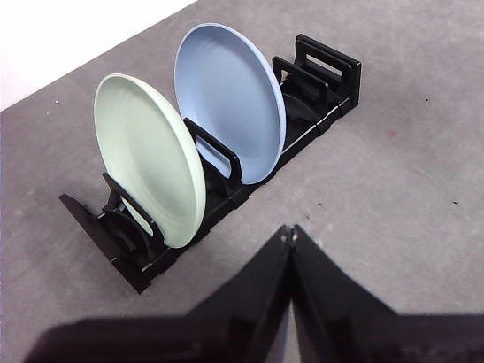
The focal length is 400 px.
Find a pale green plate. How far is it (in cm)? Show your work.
Position in the image: (151, 159)
Edges: (102, 81), (195, 231)
Size in the image = √((195 − 102)² + (231 − 81)²) = 176 px
Actual size ≈ 19.0 cm
Distance = focal length × actual size ÷ size in the image = 400 × 19.0 ÷ 176 = 43.2 cm
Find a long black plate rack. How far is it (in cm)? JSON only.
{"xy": [222, 193], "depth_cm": 50.6}
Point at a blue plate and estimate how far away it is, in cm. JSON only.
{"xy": [231, 103], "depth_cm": 51.7}
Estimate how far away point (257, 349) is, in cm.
7.6
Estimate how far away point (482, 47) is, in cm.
67.8
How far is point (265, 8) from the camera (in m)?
0.802
